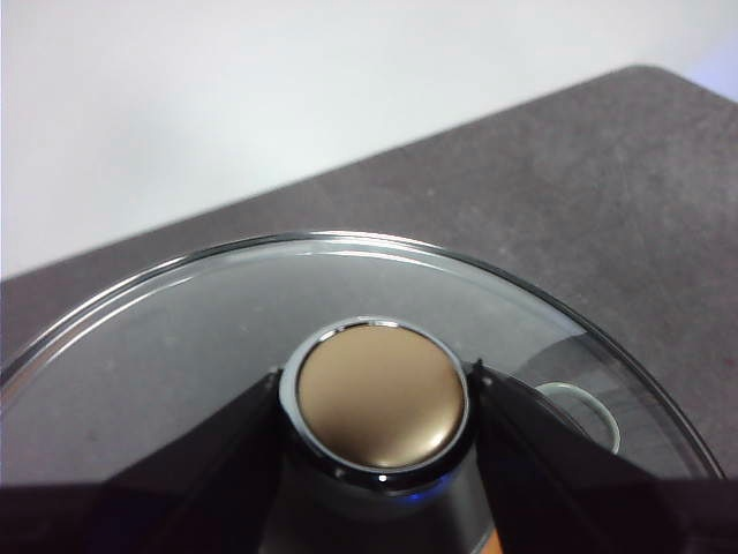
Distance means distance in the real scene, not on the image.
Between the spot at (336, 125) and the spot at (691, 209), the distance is 50.9 cm.
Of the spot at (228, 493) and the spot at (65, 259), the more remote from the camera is the spot at (65, 259).
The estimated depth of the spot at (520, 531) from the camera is 9.6 cm.
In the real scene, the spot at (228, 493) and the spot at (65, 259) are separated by 70.9 cm, point to point.
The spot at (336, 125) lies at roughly 77.3 cm from the camera.
